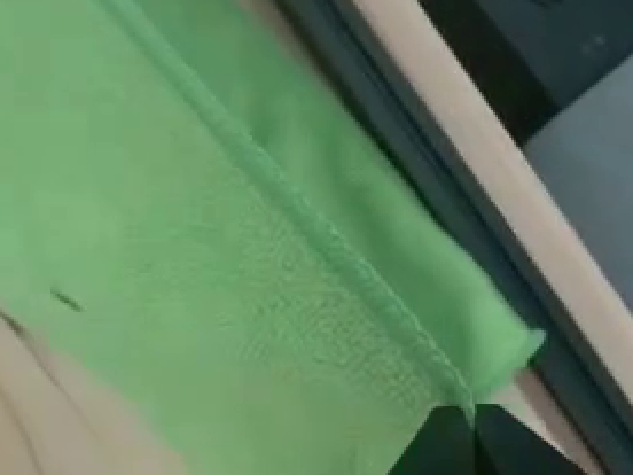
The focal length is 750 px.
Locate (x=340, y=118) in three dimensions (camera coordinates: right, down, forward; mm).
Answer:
(10, -44, 285)

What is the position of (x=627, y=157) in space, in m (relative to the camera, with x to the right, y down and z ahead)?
(0.493, -0.127, 1.151)

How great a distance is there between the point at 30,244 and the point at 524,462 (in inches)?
9.26

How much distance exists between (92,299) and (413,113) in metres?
0.134

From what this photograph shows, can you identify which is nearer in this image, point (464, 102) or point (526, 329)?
point (526, 329)

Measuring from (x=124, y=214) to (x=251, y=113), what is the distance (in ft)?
0.194

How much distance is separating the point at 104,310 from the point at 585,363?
0.583ft

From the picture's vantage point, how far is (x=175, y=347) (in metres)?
0.273

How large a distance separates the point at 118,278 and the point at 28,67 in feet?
0.268

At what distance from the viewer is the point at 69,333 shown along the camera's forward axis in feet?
0.906

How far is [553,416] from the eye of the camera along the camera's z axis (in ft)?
0.899

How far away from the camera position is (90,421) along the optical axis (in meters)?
0.273

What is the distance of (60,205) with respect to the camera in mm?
278

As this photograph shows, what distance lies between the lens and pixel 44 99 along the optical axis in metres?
0.281

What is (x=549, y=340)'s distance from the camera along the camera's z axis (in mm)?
267

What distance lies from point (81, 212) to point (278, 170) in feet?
0.237

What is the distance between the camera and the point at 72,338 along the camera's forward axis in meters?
0.276

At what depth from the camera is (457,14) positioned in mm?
578

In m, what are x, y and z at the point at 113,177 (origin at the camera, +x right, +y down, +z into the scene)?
(-0.072, -0.021, 0.277)
